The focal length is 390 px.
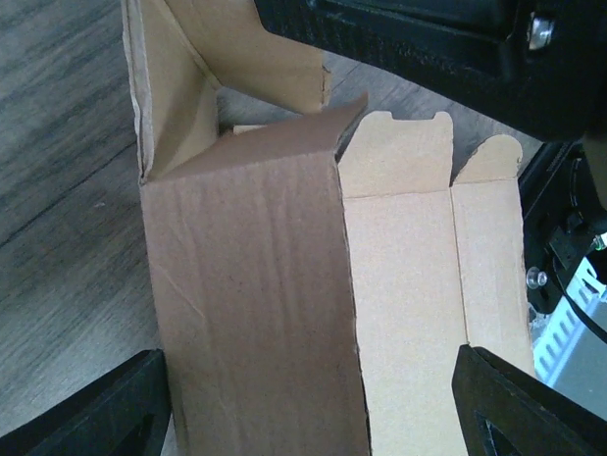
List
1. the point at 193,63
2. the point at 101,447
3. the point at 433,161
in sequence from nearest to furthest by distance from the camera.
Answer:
the point at 101,447 < the point at 193,63 < the point at 433,161

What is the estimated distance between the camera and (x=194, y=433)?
90 millimetres

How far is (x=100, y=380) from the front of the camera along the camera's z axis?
7.4cm

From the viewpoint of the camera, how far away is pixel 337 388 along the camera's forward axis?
85 millimetres

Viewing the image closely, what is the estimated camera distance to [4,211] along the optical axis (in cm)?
14.6

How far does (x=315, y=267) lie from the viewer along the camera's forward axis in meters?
0.085

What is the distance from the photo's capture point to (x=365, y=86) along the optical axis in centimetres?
21.8

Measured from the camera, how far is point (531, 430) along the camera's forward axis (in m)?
0.062

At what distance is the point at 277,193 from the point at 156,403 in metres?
0.055

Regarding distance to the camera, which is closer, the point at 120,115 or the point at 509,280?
the point at 120,115

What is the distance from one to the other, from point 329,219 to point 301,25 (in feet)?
0.158

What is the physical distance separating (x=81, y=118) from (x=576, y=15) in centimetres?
16.6

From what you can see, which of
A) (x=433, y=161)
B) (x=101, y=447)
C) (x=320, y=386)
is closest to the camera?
(x=101, y=447)

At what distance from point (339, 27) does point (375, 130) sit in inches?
5.39

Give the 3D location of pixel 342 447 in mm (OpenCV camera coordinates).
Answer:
(9, 49, 85)

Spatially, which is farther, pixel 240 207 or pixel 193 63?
pixel 193 63

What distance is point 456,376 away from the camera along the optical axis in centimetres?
9.4

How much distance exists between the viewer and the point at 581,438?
0.172ft

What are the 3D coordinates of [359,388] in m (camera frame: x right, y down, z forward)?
(0.012, 0.036, 0.085)

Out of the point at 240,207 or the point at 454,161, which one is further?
the point at 454,161

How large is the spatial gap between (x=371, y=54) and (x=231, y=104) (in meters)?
0.108

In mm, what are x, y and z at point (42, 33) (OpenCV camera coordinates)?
(-103, -77, 152)

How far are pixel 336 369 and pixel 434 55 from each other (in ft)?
0.239
